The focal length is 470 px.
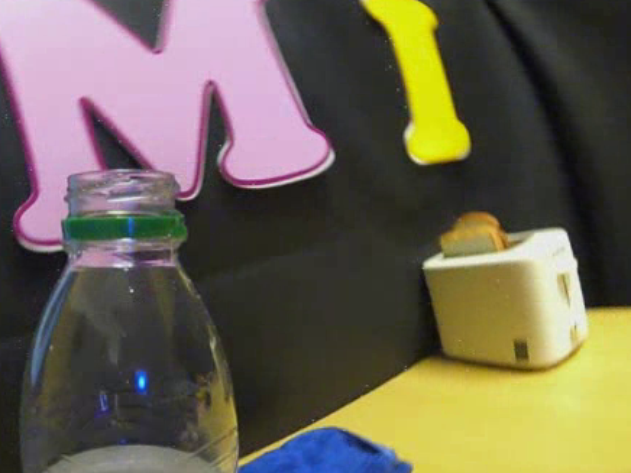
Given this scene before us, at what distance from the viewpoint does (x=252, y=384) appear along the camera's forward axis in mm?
450

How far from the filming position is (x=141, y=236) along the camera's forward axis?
3.74 inches

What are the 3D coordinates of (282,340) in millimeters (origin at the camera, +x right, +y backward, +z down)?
(-31, -471, 120)

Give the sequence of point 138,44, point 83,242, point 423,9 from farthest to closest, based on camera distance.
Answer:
point 423,9
point 138,44
point 83,242

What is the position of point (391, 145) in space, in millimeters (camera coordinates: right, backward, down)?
(102, -576, -128)

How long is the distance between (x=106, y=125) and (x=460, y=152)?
502mm

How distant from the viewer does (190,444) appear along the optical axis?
9.1 centimetres

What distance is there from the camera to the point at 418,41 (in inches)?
25.12

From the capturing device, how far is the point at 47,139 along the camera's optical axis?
1.077 ft

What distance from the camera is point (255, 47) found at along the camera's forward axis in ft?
1.511

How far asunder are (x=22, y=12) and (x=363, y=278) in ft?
1.543

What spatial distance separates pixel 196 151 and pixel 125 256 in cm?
33.5

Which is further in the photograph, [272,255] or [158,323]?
[272,255]

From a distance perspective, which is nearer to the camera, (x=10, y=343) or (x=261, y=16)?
(x=10, y=343)

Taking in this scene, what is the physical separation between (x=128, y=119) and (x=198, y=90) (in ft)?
0.263

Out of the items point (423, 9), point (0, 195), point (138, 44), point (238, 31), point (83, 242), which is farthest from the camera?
point (423, 9)

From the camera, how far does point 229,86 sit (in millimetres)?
436

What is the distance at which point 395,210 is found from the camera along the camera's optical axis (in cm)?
57.6

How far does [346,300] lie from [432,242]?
173 mm

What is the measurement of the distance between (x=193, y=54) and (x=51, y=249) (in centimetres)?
25.3

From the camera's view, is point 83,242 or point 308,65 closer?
point 83,242

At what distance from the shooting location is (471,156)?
683mm

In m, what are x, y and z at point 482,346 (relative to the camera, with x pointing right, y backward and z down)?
(0.227, -0.566, 0.143)
